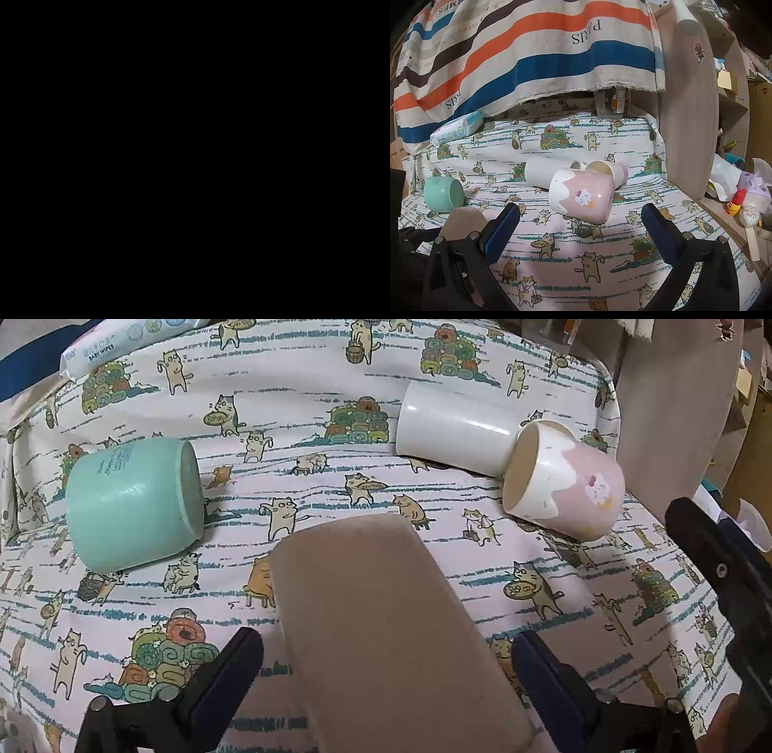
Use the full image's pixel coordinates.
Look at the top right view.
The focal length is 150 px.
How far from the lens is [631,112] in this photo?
41.2 centimetres

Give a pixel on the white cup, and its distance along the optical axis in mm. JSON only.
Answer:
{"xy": [547, 172], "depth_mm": 306}

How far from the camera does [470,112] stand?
1.275 ft

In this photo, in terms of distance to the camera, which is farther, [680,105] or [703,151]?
[680,105]

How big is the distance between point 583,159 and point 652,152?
215 mm

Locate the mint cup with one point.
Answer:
[444,193]

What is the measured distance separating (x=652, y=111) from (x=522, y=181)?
44.3 cm

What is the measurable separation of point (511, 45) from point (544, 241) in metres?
0.46

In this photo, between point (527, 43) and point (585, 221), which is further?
point (527, 43)

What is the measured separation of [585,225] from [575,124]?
242 millimetres

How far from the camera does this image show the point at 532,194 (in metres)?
0.33

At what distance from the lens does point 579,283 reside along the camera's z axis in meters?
0.13

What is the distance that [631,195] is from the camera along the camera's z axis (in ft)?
1.02

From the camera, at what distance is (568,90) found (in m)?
0.35

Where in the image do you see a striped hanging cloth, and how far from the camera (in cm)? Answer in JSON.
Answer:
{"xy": [533, 59], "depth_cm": 27.2}

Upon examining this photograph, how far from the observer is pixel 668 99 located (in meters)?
0.32

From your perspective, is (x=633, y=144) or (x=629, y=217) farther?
(x=633, y=144)

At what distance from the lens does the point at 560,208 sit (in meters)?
0.22

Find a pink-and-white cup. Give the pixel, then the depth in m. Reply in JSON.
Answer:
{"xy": [583, 193], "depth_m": 0.206}

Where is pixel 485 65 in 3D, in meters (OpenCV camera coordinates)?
(-0.290, -0.289, 0.300)

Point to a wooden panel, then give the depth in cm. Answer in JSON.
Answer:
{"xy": [688, 108], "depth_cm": 25.5}

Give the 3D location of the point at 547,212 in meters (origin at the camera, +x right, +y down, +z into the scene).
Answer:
(-0.065, 0.100, 0.266)
